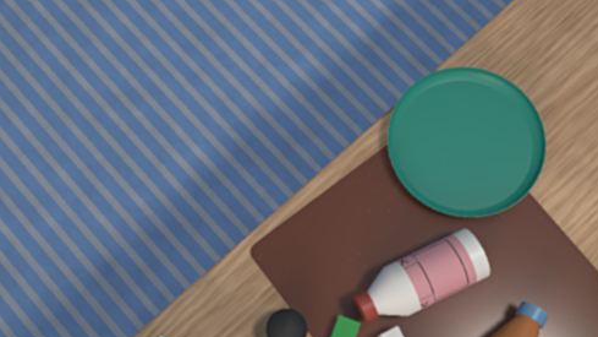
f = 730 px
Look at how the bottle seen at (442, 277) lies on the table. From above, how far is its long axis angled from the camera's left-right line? 25°
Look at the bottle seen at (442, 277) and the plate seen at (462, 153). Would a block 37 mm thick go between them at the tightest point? no
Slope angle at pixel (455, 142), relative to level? 0°
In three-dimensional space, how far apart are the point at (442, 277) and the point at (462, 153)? 157 mm
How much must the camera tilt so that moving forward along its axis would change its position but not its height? 73°
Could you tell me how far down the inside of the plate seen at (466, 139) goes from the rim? 14 mm
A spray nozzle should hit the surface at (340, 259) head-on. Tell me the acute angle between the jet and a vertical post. 0°
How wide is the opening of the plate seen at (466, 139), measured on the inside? 171 mm
